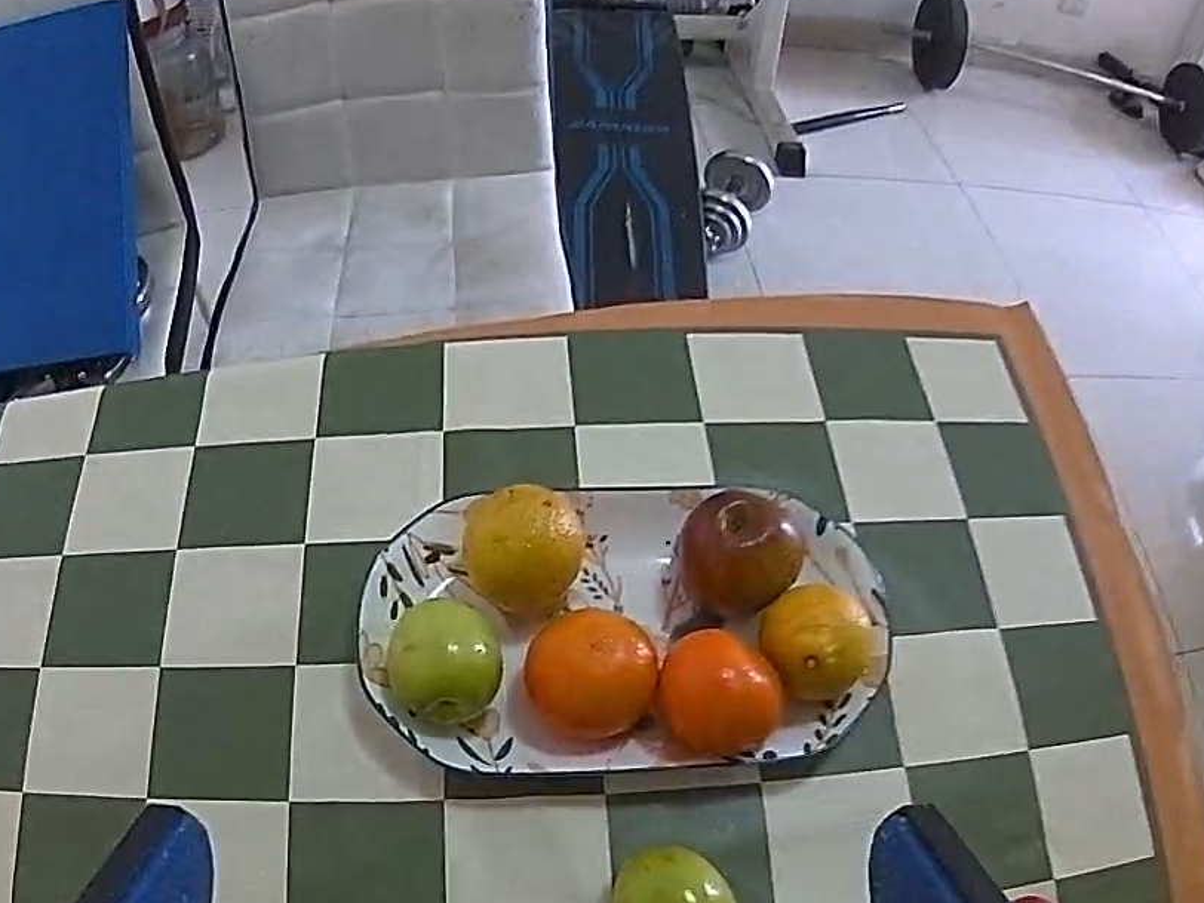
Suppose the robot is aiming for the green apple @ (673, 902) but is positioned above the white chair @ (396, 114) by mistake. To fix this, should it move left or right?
right
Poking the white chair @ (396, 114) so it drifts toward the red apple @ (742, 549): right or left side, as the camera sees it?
left
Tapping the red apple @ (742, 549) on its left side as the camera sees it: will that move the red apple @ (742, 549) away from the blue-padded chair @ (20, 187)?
yes
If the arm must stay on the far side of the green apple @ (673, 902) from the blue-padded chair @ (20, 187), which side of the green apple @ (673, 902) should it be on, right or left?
right
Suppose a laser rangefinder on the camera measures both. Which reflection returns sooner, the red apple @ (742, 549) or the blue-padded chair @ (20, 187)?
the red apple
